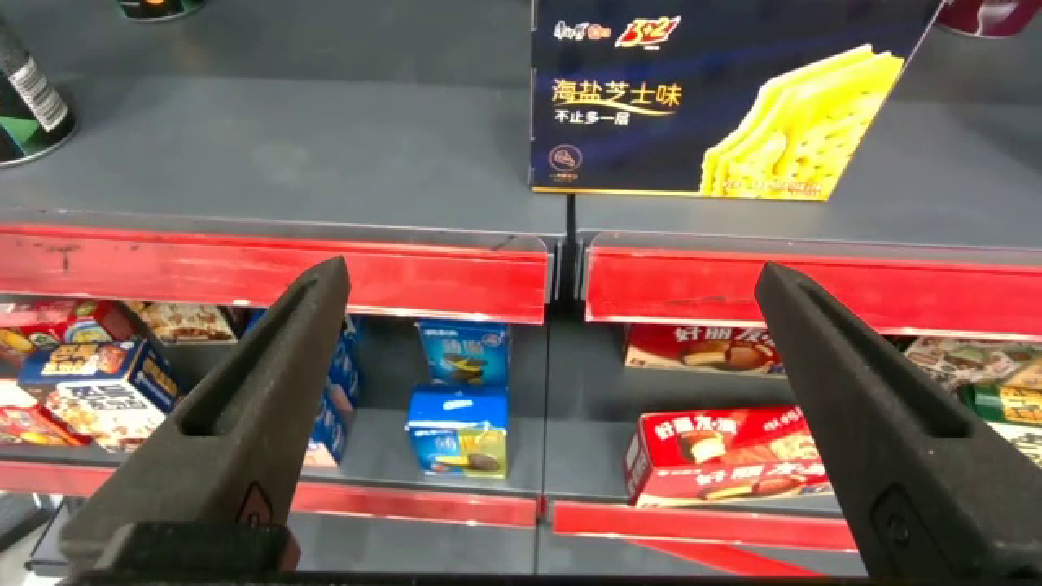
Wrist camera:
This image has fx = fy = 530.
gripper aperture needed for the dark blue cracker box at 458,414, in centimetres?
about 9.3 centimetres

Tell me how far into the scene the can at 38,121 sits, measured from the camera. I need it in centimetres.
about 28.8 centimetres

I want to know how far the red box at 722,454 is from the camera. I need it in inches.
about 19.0 inches

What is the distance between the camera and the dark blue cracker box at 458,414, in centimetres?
about 49.1 centimetres

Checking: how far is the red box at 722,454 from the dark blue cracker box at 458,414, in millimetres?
about 245 millimetres

